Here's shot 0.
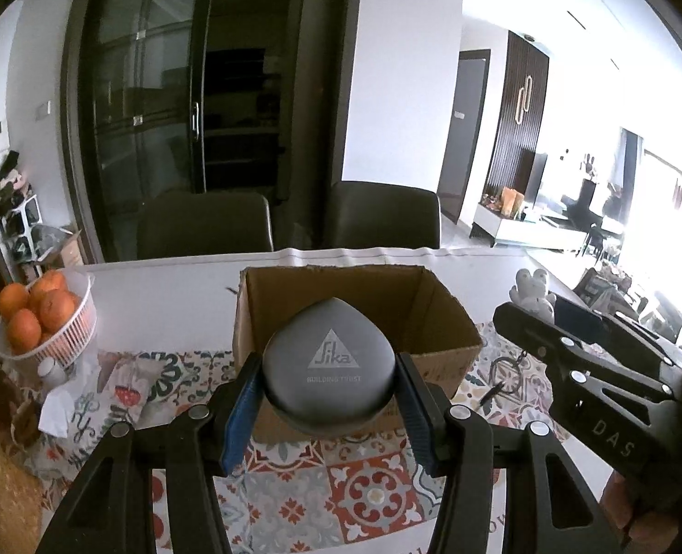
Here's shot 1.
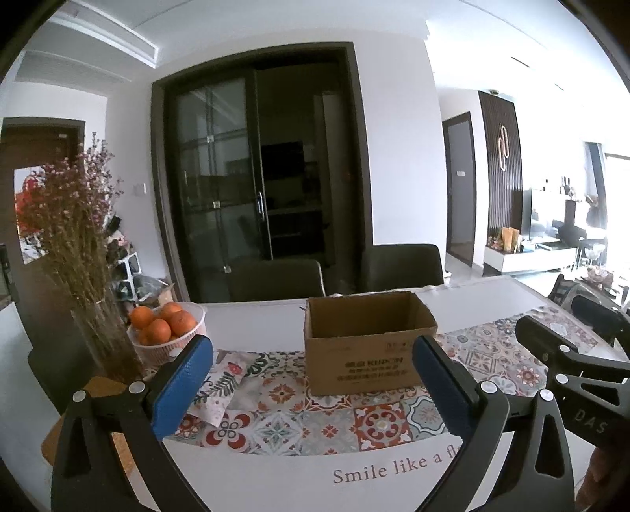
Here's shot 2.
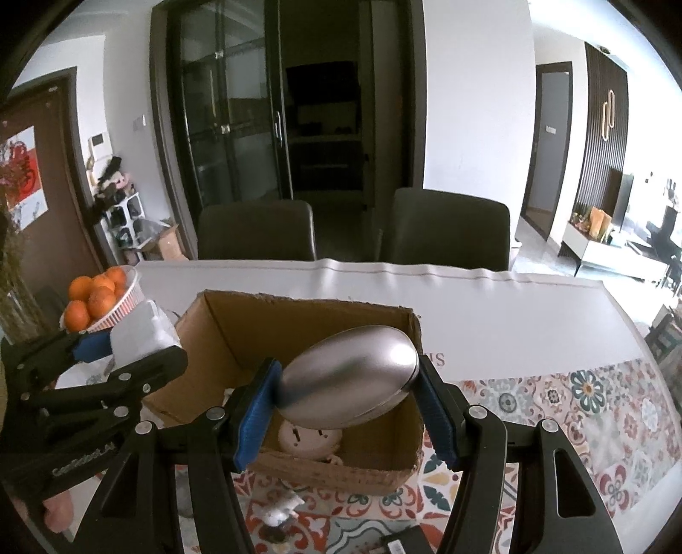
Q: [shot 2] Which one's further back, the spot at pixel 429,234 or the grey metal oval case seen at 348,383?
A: the spot at pixel 429,234
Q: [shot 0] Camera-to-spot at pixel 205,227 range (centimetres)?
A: 63.1cm
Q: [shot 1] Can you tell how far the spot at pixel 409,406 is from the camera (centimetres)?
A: 37.7cm
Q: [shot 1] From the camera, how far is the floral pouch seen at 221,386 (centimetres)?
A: 40.7cm
